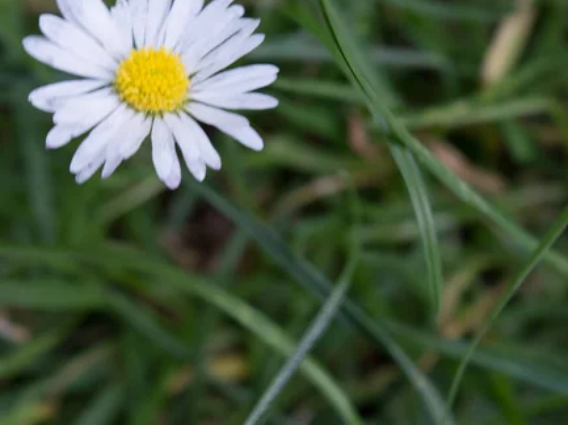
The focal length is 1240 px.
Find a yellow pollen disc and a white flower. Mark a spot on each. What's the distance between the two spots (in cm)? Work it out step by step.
Yellow pollen disc: at (152, 80), depth ≈ 11.5 cm
White flower: at (148, 72), depth ≈ 11.5 cm
Offset across the image ≈ 0.1 cm
Depth offset = 11.5 - 11.5 = 0.0 cm
Distance = √(offset across the image² + depth offset²) = √(0.1² + 0.0²) = 0.1 cm
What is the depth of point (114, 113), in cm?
11.5
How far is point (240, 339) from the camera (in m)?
0.166
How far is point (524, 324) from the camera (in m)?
0.168
